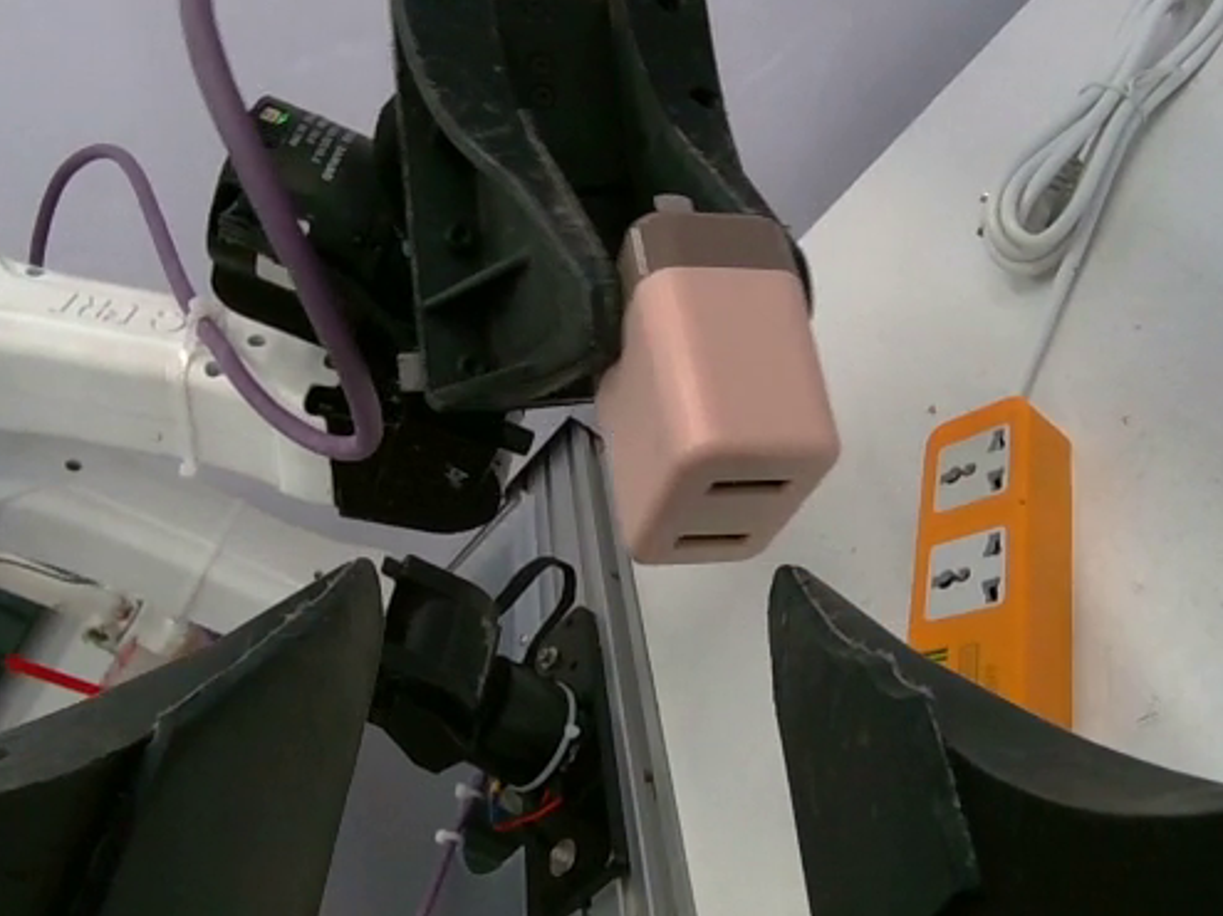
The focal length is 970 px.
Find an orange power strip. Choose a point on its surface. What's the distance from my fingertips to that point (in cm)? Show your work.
Where the fingertips would meet: pixel (573, 588), depth ≈ 14.9 cm
Orange power strip: pixel (991, 583), depth ≈ 35.4 cm
Ahead = object depth − fingertip depth = 35.4 − 14.9 = 20.5 cm
Right of the fingertips ≈ 14.4 cm
Down from the fingertips ≈ 2.1 cm
Total distance = √(ahead² + right² + down²) = √(20.5² + 14.4² + 2.1²) = 25.1 cm
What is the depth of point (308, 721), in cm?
11.6
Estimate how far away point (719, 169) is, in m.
0.20
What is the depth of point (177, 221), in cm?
69.0
